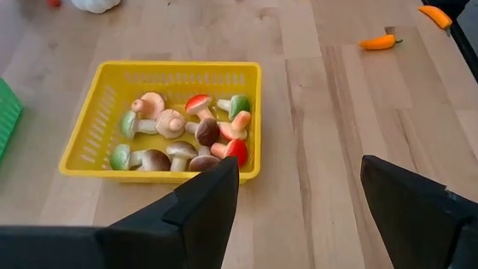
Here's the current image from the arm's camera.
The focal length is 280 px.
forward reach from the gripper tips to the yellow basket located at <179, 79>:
0.173 m
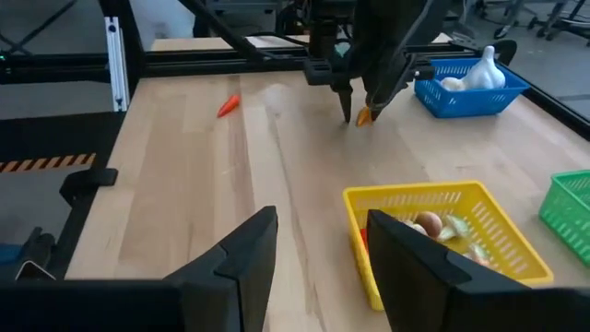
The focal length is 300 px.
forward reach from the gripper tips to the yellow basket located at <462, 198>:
0.193 m
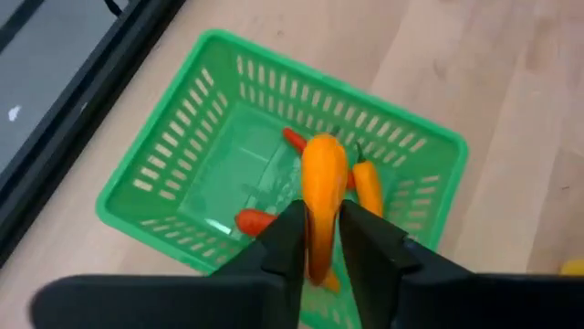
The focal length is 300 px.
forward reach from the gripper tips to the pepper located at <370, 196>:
0.066 m
